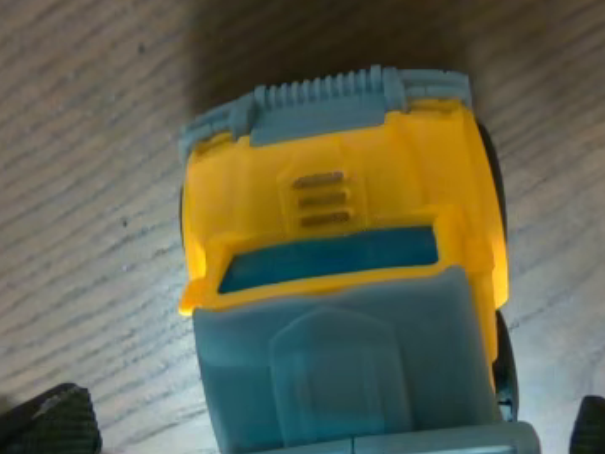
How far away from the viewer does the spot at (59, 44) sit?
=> 12.4 cm.
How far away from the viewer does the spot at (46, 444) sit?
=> 8.3 cm.
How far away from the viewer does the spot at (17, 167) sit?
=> 13.6 cm.
